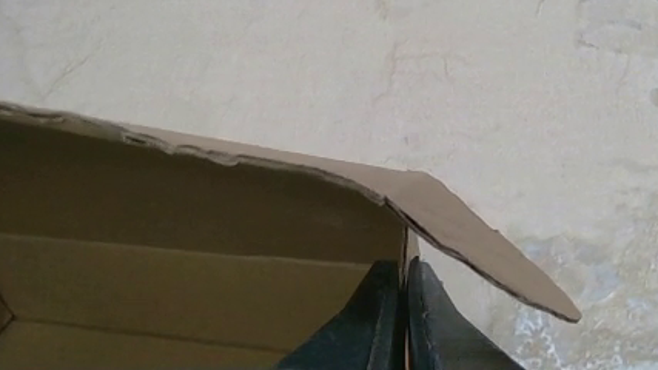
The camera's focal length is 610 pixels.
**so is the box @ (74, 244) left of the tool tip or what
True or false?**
true

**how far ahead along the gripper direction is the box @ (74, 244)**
1.5 inches

